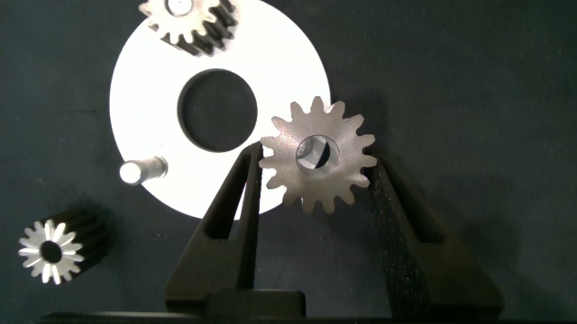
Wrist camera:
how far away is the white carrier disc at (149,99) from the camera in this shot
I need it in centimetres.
18.1 cm
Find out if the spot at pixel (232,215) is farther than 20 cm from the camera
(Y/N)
N
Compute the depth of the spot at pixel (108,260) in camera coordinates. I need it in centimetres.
20.3 cm
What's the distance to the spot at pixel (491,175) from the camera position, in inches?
7.0 in
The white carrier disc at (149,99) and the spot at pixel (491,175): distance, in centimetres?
21.6 cm
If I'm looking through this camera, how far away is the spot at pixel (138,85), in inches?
7.1 in
